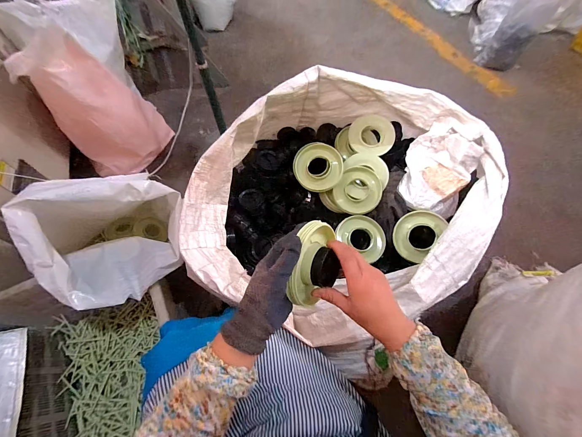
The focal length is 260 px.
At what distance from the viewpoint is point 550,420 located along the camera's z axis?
35.1 cm

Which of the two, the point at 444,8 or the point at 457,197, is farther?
the point at 444,8

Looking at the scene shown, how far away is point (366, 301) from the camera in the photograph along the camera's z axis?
347 mm

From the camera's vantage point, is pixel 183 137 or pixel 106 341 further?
pixel 183 137

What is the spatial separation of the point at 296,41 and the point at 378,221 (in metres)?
1.794

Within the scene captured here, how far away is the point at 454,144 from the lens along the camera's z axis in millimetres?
654

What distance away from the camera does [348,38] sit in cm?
200.5

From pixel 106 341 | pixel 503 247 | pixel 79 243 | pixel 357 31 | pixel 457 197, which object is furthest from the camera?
pixel 357 31

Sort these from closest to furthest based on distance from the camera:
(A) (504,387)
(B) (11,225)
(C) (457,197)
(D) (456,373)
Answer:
(D) (456,373) < (A) (504,387) < (B) (11,225) < (C) (457,197)

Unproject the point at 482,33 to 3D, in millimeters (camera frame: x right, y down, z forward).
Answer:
(1373, -1327, 1877)

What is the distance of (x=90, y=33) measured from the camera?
3.437ft

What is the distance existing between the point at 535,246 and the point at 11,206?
1.728 meters

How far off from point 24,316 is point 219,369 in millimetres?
828

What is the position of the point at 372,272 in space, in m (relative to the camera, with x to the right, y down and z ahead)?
(0.112, 0.075, 0.361)

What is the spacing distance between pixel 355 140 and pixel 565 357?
62.9 cm

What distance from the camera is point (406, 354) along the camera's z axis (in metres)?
0.328

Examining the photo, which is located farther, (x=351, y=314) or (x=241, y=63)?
(x=241, y=63)

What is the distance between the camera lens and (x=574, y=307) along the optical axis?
0.405m

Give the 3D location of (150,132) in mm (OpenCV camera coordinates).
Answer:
(-626, -384, 1167)

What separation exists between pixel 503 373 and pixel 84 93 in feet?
4.477

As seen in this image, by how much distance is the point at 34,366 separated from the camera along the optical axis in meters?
0.717

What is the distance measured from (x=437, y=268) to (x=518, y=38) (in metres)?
2.079

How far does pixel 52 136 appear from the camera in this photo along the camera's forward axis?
1.061 m
